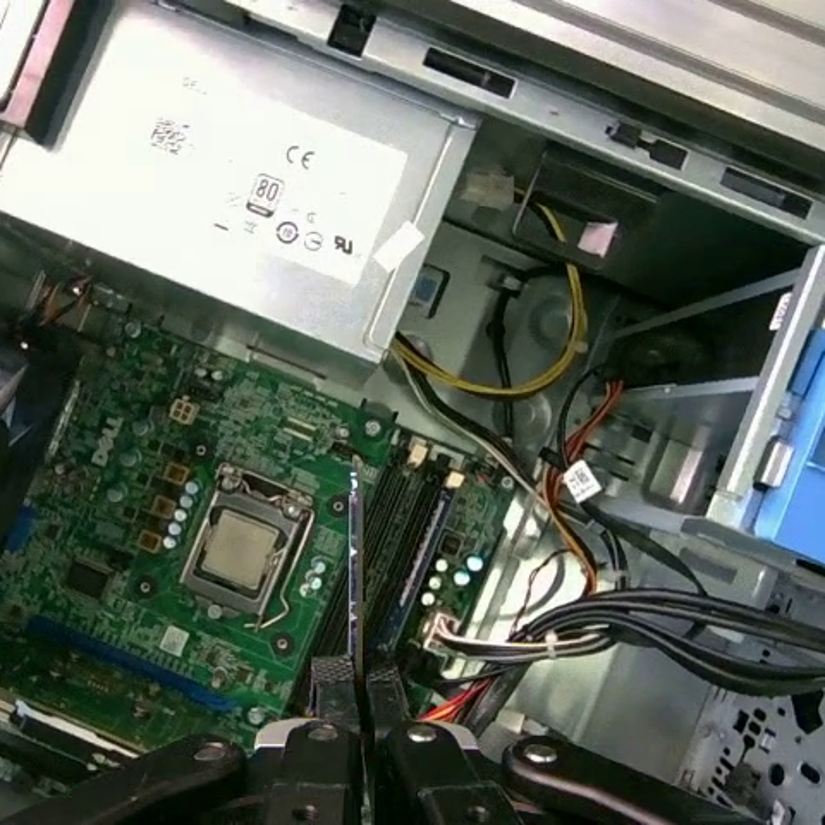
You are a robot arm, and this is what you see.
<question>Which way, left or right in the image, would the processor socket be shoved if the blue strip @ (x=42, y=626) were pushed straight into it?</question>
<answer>right</answer>
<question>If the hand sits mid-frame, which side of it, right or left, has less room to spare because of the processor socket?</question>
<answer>left</answer>
